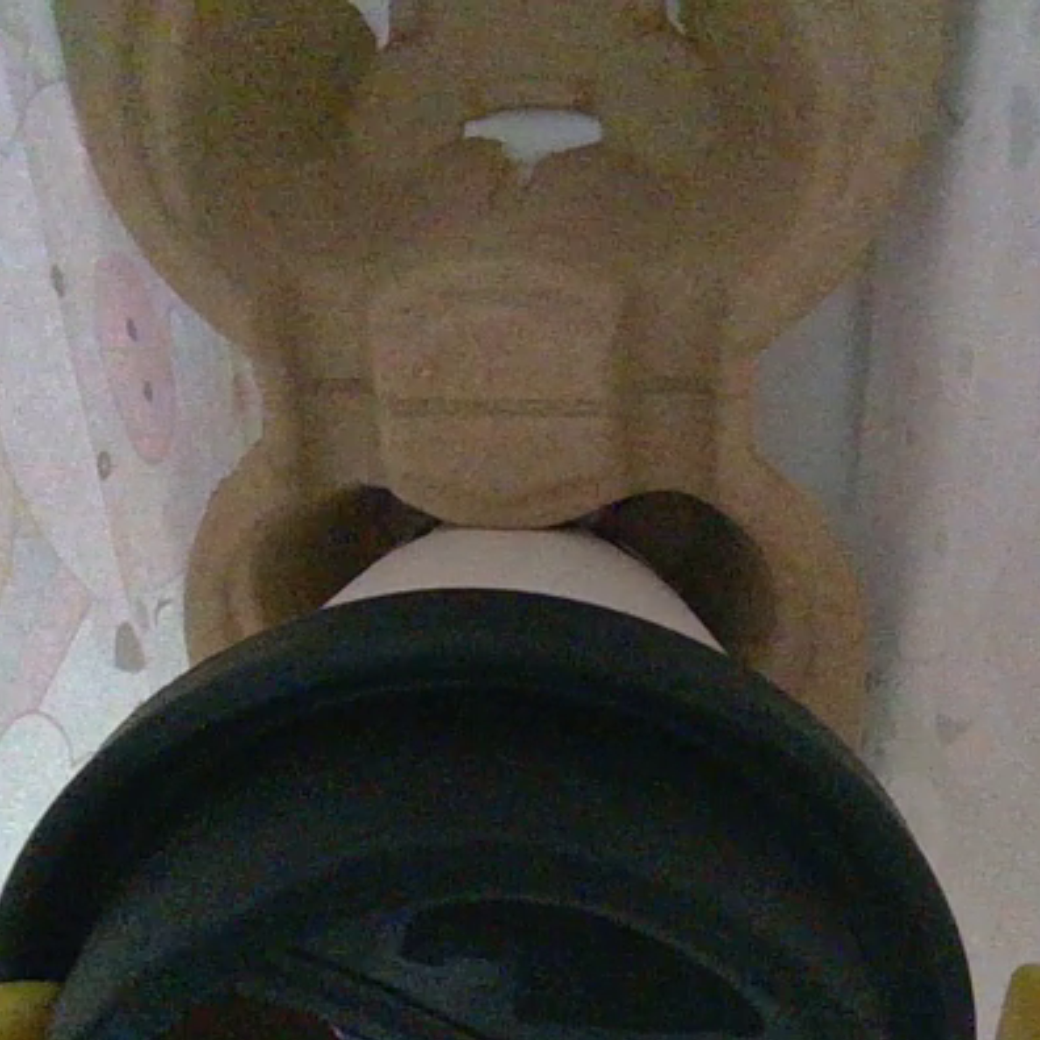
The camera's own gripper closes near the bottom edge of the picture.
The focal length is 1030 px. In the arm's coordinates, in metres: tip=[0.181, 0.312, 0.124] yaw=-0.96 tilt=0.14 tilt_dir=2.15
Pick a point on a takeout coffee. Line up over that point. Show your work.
Takeout coffee: at (476, 946)
Spot straight below the gripper: (543, 1019)
Offset right in the image ≈ -0.004 m
Offset up in the image ≈ 0.019 m
Image right, in the arm's axes = (cos(yaw), sin(yaw)) = (cos(-0.96), sin(-0.96)) = (0.574, -0.819)
Image up, in the arm's axes = (-sin(yaw), cos(yaw)) = (0.819, 0.574)
Move = offset right * image right + offset up * image up = -0.004 * (0.574, -0.819) + 0.019 * (0.819, 0.574) = (0.013, 0.014) m
Goal = tip + move = (0.181, 0.312) + (0.013, 0.014) = (0.194, 0.326) m
Distance to move = sqrt(0.013^2 + 0.014^2) = 0.019 m
Lined up before moving (within 0.02 m)? 0.019 < 0.02, so yes
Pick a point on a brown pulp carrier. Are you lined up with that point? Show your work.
Brown pulp carrier: at (476, 316)
Spot straight below the gripper: (543, 1019)
Offset right in the image ≈ -0.017 m
Offset up in the image ≈ 0.053 m
Image right, in the arm's axes = (cos(yaw), sin(yaw)) = (cos(-0.96), sin(-0.96)) = (0.574, -0.819)
Image up, in the arm's axes = (-sin(yaw), cos(yaw)) = (0.819, 0.574)
Move = offset right * image right + offset up * image up = -0.017 * (0.574, -0.819) + 0.053 * (0.819, 0.574) = (0.034, 0.044) m
Goal = tip + move = (0.181, 0.312) + (0.034, 0.044) = (0.215, 0.356) m
Distance to move = sqrt(0.034^2 + 0.044^2) = 0.056 m
Lined up (within 0.02 m)? 0.056 >= 0.02, so no
